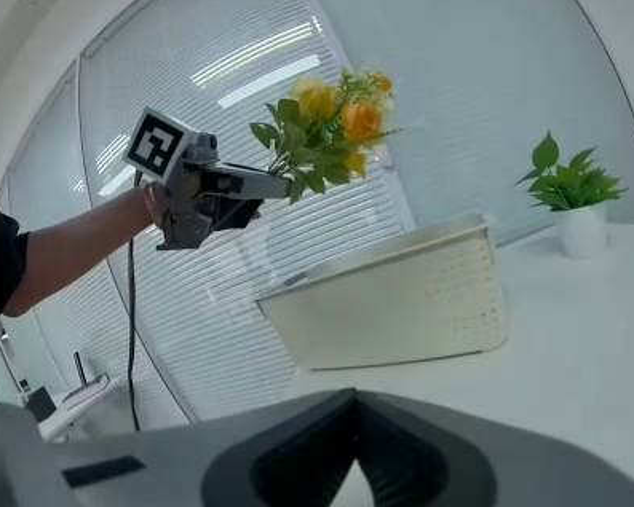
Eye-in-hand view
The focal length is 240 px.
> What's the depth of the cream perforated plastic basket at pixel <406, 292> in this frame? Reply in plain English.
About 23.8 centimeters.
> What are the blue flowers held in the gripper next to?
The flowers in the gripper are yellow and orange, not blue, and they are held above a cream basket.
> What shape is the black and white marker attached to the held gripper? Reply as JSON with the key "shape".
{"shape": "square"}
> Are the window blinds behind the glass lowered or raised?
Lowered
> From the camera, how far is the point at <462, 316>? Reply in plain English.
About 21.5 centimeters from the camera.
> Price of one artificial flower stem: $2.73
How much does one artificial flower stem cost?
$2.73
